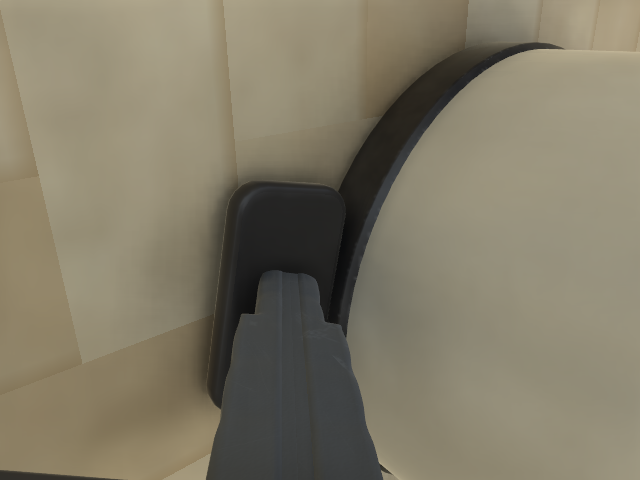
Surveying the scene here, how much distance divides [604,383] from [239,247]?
0.122 meters

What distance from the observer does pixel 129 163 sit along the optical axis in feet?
0.562

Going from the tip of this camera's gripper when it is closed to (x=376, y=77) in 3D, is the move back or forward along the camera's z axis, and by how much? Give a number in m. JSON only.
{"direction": "forward", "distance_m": 0.022}

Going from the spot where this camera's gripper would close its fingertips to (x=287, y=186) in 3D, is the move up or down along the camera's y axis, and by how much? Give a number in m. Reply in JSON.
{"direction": "up", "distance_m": 0.044}

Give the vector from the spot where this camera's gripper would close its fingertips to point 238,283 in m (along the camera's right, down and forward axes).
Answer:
(-0.017, -0.008, -0.010)

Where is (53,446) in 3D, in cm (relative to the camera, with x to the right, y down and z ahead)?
(-9.2, 7.1, 18.3)

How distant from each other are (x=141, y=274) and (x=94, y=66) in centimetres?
6.9

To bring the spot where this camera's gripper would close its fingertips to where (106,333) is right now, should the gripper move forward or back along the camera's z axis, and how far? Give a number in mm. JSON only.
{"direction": "back", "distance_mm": 23}

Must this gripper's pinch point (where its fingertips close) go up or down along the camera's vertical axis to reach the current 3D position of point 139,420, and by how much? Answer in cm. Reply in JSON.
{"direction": "down", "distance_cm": 4.5}

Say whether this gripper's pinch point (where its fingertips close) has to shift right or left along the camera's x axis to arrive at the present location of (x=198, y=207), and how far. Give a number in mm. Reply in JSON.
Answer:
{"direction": "left", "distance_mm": 30}

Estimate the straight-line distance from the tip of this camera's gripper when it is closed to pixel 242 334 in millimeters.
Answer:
63

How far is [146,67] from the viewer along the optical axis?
166mm

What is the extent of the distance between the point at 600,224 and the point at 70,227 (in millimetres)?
161

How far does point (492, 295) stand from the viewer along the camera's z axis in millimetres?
174

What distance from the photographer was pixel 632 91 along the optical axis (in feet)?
0.599

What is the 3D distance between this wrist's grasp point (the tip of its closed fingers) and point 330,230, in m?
0.033

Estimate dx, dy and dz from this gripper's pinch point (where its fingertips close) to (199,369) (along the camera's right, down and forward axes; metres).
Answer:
(-0.035, 0.028, 0.007)

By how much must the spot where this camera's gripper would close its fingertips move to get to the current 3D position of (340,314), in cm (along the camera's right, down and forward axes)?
(2.2, 0.7, 1.5)

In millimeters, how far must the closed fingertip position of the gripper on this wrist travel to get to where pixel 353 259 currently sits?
33

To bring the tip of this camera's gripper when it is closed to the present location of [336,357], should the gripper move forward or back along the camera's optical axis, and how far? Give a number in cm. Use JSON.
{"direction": "back", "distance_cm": 6.7}
